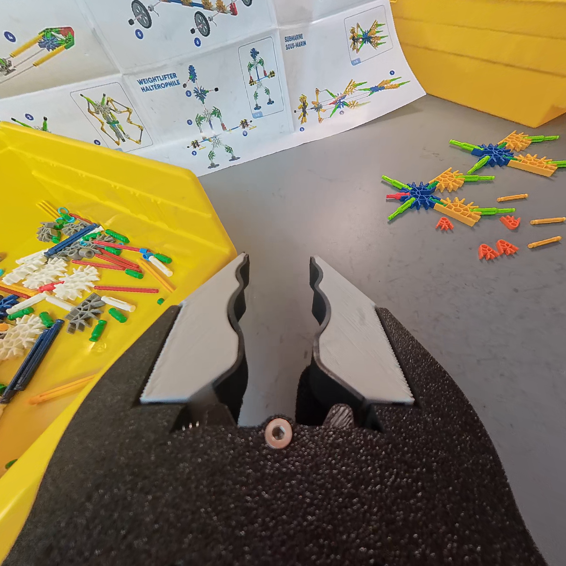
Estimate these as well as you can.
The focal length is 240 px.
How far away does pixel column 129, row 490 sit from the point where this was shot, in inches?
1.7 inches
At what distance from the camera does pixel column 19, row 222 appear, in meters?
0.266 meters
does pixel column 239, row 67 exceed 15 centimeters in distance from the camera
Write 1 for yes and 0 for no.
1
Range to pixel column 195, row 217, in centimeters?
15.7 centimeters
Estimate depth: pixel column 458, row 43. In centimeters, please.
30.4 centimeters
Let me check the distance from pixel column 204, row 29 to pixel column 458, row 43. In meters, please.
0.315 meters
